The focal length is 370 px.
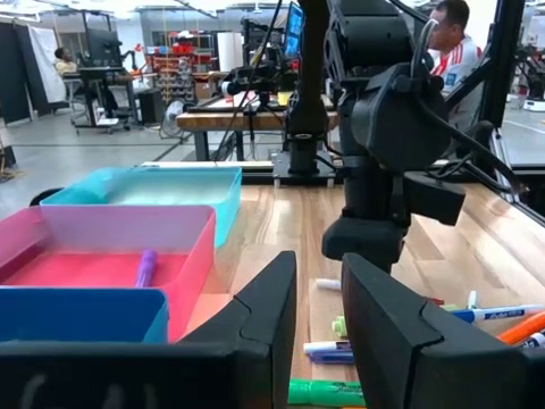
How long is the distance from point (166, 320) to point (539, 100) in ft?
15.754

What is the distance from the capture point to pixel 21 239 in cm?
48.2

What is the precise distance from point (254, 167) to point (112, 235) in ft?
1.152

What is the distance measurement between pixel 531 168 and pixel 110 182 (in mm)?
818

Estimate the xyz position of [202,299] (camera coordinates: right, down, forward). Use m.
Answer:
(-0.071, 0.097, 0.378)

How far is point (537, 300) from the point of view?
350 millimetres

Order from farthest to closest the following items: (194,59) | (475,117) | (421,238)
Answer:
(194,59) > (475,117) > (421,238)

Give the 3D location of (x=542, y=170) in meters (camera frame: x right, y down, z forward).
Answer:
(0.542, -0.067, 0.705)

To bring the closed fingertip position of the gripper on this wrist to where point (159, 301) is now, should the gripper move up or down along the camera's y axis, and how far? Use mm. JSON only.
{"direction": "down", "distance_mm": 60}

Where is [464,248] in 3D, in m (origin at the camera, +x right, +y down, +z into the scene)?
(0.243, 0.055, 0.450)

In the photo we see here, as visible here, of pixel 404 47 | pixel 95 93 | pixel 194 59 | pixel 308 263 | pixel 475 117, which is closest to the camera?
pixel 404 47

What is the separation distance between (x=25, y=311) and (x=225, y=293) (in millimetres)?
175

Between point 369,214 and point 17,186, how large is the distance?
10.895ft

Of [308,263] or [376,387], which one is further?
[308,263]

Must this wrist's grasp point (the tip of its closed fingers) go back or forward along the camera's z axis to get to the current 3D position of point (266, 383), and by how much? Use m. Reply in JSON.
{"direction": "back", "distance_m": 0.063}

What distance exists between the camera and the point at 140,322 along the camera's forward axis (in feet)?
1.040

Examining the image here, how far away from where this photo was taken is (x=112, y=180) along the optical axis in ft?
2.207

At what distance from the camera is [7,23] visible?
3656mm

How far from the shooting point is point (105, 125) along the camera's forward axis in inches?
172.90

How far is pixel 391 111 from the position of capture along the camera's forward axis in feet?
0.862

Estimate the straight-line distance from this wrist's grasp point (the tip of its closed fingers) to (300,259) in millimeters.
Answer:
337

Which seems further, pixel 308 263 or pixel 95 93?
pixel 95 93

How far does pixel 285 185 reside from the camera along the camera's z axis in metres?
0.699

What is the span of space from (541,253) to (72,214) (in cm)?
60.0

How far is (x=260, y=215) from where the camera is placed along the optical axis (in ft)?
1.878

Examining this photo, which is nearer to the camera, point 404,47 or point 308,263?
point 404,47

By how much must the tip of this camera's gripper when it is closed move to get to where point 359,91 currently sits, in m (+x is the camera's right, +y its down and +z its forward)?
(0.058, -0.116, 0.199)
